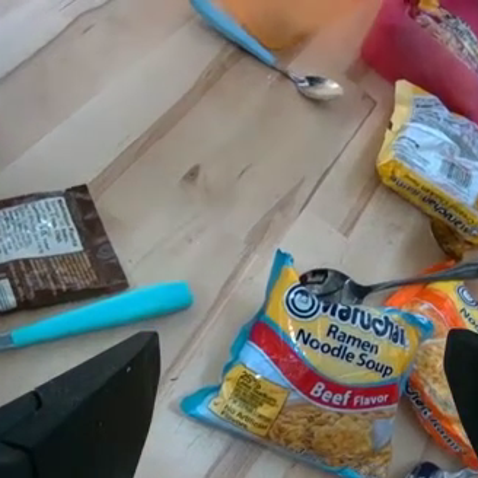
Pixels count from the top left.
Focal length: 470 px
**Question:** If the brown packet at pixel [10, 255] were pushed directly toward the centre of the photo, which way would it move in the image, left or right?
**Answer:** right

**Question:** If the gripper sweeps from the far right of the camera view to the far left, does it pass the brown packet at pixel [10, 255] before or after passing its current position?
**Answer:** after

